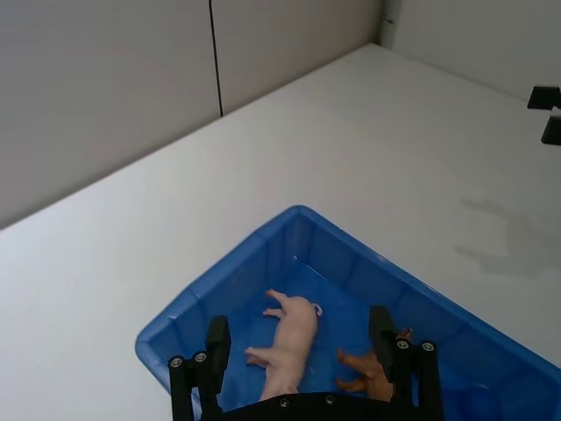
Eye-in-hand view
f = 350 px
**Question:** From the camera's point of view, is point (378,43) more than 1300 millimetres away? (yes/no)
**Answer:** no

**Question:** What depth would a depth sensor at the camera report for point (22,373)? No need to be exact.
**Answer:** approx. 276 millimetres

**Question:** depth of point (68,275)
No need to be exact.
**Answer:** approx. 338 millimetres

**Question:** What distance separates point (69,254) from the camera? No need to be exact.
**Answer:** approx. 354 millimetres

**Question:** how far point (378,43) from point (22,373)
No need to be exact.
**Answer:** approx. 821 millimetres

